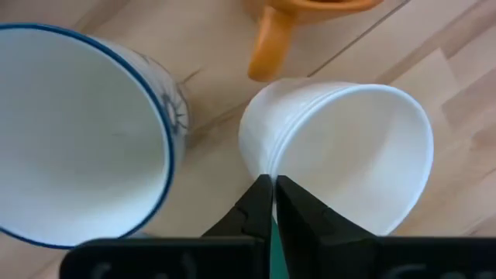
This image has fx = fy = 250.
If one sentence says the white cup seen at [338, 135] is not left of centre and another says the white cup seen at [338, 135] is not right of centre, which sentence is wrong, the first or the second?
the second
If a conveyor moved the white cup seen at [338, 135] sideways until it reached the gripper, would it carry the white cup seen at [338, 135] right or left in the camera image?
left
